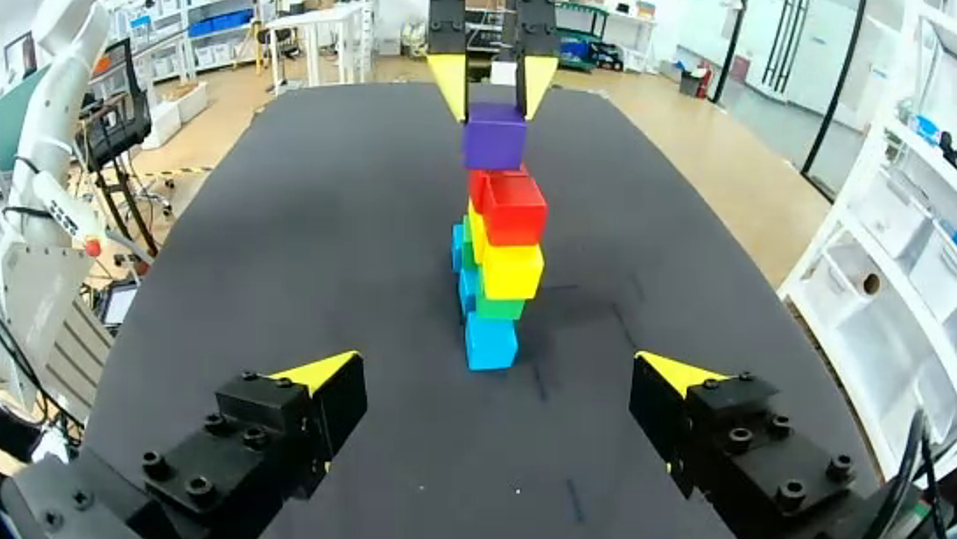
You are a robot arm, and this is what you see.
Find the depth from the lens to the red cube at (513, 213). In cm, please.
20.1 cm
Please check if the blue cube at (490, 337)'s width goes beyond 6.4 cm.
no
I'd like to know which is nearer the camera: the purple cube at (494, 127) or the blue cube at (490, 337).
the purple cube
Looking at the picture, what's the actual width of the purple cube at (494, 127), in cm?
3.1 cm
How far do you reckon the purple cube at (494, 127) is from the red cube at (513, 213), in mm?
47 mm
